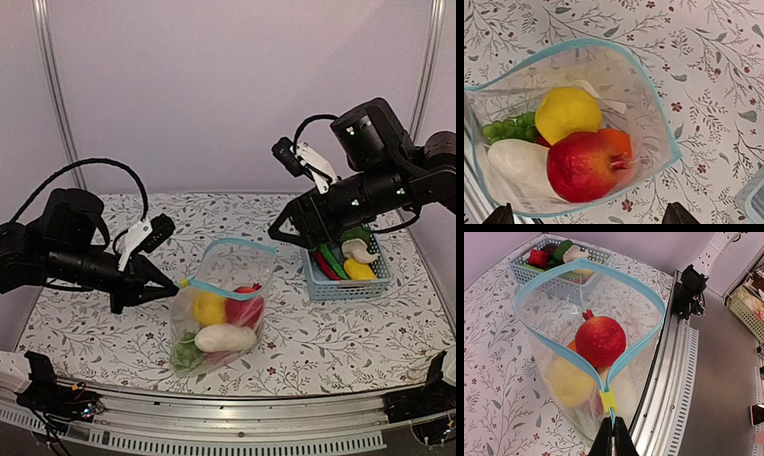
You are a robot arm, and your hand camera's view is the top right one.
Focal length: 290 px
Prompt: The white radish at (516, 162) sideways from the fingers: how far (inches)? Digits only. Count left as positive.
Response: 2.9

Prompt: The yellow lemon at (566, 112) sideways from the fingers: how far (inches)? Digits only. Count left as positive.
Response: 0.8

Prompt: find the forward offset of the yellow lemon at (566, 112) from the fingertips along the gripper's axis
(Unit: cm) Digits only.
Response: 20.0

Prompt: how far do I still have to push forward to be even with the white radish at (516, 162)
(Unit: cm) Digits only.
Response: 16.3

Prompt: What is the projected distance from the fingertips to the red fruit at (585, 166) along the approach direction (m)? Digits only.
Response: 0.123

